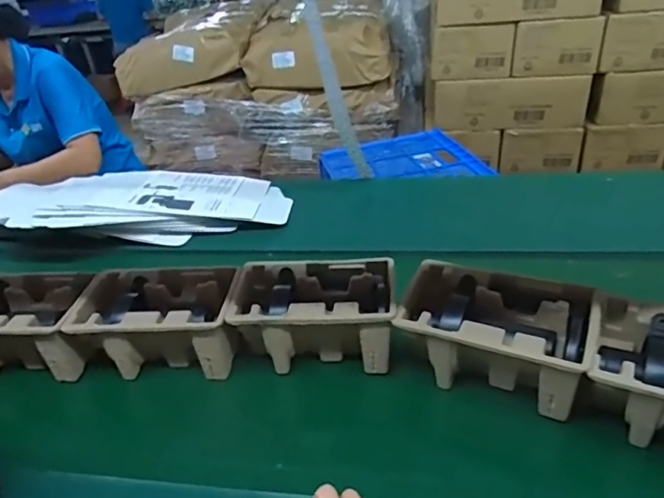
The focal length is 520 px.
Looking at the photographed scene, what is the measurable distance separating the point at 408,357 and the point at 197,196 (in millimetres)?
674

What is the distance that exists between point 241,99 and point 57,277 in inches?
52.97

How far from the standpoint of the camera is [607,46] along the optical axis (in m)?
1.733

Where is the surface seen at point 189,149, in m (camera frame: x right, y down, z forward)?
(-0.591, -0.413, 2.135)

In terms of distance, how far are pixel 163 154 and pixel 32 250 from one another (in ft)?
3.343

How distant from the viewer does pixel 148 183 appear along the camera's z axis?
1236 millimetres

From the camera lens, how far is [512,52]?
177.6 centimetres

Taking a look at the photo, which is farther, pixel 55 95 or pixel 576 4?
pixel 576 4

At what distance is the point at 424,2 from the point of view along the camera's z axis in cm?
211.5

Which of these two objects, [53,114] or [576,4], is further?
[576,4]

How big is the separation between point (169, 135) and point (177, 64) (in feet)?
0.974

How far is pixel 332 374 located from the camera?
755mm

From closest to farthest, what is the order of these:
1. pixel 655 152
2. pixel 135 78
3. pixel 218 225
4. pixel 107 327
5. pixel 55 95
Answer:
pixel 107 327 < pixel 218 225 < pixel 55 95 < pixel 655 152 < pixel 135 78

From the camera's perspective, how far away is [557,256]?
1.093 meters

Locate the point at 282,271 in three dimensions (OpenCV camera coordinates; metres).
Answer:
(-0.074, 0.033, 0.763)

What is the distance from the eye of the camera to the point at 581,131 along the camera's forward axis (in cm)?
184.4

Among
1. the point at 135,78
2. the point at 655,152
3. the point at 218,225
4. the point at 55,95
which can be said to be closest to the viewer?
the point at 218,225

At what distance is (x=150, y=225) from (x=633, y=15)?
5.205 ft

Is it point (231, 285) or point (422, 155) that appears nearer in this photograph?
point (231, 285)

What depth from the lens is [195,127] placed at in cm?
208.8

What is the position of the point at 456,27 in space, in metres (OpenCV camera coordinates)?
(0.415, -0.744, 1.776)

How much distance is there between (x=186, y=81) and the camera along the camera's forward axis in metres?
2.023

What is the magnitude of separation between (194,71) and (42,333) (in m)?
1.542
